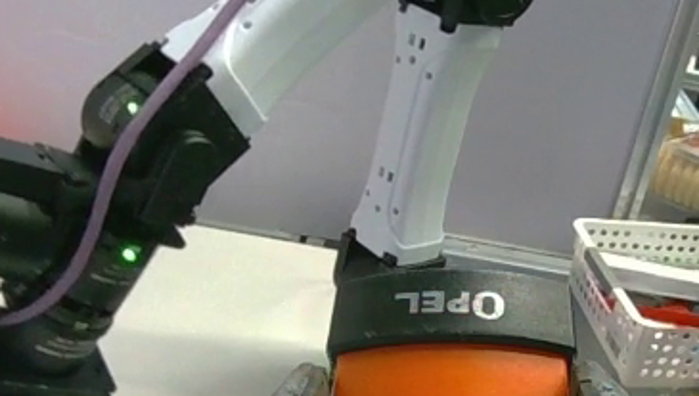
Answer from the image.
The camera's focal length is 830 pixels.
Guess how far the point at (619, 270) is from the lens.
about 87.5 centimeters
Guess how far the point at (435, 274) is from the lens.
about 14.9 centimeters
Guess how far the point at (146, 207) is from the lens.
about 46.9 centimeters
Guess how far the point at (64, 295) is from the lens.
about 48.2 centimeters
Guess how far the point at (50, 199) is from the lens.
about 46.1 centimeters
